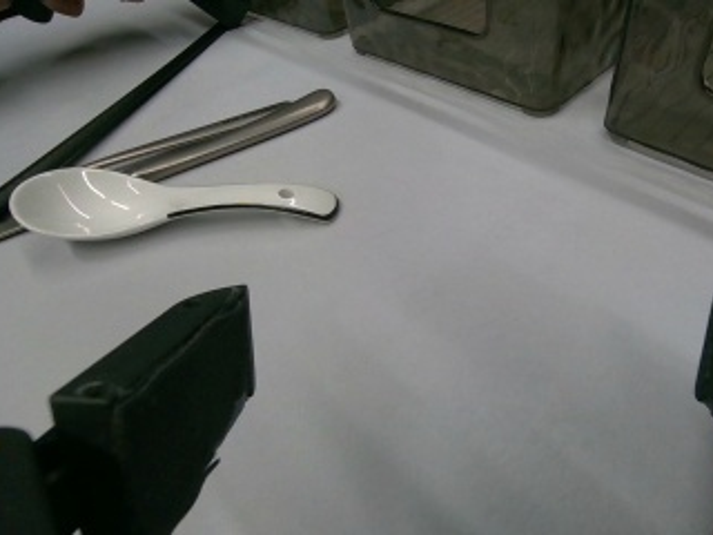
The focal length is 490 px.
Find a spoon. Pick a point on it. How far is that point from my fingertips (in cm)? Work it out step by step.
Where the fingertips would meet: pixel (462, 305), depth ~ 11.2 cm
Spoon: pixel (76, 203), depth ~ 20.5 cm
Forward = object depth - fingertip depth = 20.5 - 11.2 = 9.3 cm
Right of the fingertips ~ -15.7 cm
Down from the fingertips ~ -3.6 cm
Straight-line distance = sqrt(forward**2 + right**2 + down**2) = sqrt(9.3**2 + (-15.7)**2 + (-3.6)**2) = 18.6 cm
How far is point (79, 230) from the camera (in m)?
0.196
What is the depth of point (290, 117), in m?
0.248
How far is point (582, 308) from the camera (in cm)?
15.6
